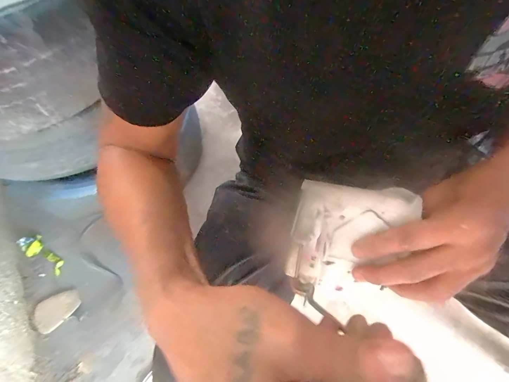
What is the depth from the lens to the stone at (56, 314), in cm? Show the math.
Opposite edges: (34, 326), (77, 290)
True size parallel to the image plane ≈ 13.9 cm
Size in pixels = sqrt((77 - 34)^2 + (326 - 290)^2) = 56 px
Focal length ≈ 260 px
Distance from the camera = focal length * true size / size in pixels = 260 * 13.9 / 56 = 64.5 cm
